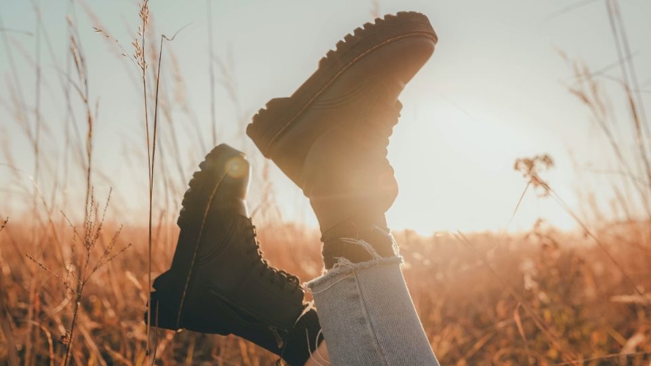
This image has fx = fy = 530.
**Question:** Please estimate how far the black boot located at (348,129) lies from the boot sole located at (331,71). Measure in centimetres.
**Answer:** 8.4

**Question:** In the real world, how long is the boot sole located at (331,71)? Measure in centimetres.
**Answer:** 27.1

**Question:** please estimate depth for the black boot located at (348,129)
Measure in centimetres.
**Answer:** 65.6

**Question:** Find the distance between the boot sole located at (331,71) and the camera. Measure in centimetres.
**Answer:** 68.0

